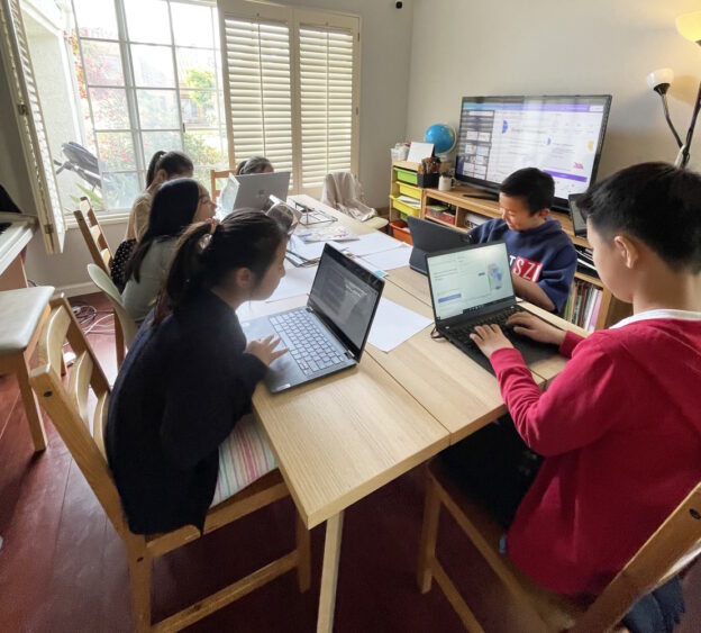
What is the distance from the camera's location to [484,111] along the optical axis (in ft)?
9.91

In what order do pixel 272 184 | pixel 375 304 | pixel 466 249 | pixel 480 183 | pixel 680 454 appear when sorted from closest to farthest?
pixel 680 454
pixel 375 304
pixel 466 249
pixel 272 184
pixel 480 183

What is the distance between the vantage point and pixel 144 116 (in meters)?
3.00

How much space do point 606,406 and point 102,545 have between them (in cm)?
154

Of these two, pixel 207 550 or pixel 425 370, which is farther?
pixel 207 550

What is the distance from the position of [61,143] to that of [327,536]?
3.31m

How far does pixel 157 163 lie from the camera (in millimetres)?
2111

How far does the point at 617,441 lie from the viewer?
71 cm

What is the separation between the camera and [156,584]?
1.25 meters

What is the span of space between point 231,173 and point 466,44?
2.09m

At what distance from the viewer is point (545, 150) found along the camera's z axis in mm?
2658

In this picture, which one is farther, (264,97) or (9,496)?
(264,97)

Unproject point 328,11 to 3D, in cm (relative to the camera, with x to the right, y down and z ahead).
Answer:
(-17, -239, 325)

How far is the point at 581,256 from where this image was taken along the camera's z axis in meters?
2.28

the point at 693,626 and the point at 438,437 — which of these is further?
the point at 693,626

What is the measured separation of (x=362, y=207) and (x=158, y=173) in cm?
176

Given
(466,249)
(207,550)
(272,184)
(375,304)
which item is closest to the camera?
(375,304)

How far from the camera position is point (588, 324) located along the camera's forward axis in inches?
95.0

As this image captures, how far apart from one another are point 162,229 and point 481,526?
4.55 feet

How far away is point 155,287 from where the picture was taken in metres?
1.54

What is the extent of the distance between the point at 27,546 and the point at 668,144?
3335 millimetres

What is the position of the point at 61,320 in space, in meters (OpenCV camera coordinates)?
(-0.70, 0.01, 1.00)

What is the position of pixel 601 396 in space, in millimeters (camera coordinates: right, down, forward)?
(413, 131, 681)
